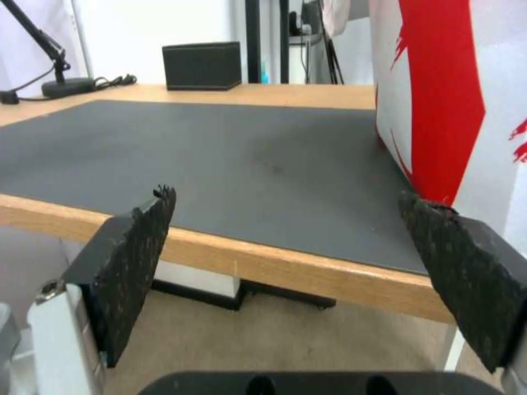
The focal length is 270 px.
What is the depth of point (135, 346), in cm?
113.0
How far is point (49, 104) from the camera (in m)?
0.724
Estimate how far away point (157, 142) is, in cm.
44.5
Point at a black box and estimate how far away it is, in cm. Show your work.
Location: (195, 66)
Opposite edges: (164, 69), (240, 65)
Apparent size = √((240 - 164)² + (69 - 65)²) = 76 px
Real size ≈ 22.5 cm
Distance = focal length · real size / apparent size = 270 · 22.5 / 76 = 79.9 cm
